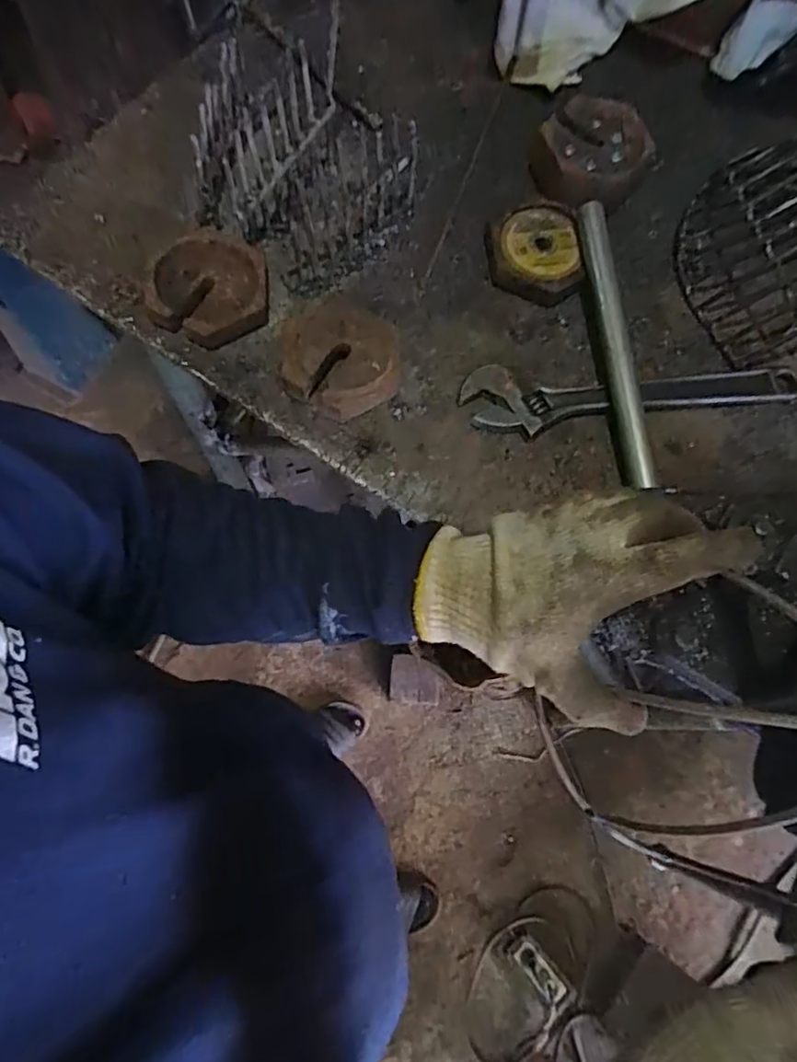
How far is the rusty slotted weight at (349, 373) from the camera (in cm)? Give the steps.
Edges: (339, 296), (339, 420)
Physical span ≈ 10.6 cm
Span in pixels = 420 - 296 = 124 px
Focal length ≈ 590 px
Distance = focal length * physical span / span in pixels = 590 * 10.6 / 124 = 50.4 cm
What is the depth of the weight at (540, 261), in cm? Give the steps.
Edges: (540, 203), (539, 305)
Physical span ≈ 9.7 cm
Span in pixels = sqrt((540 - 539)^2 + (305 - 203)^2) = 102 px
Distance = focal length * physical span / span in pixels = 590 * 9.7 / 102 = 56.1 cm
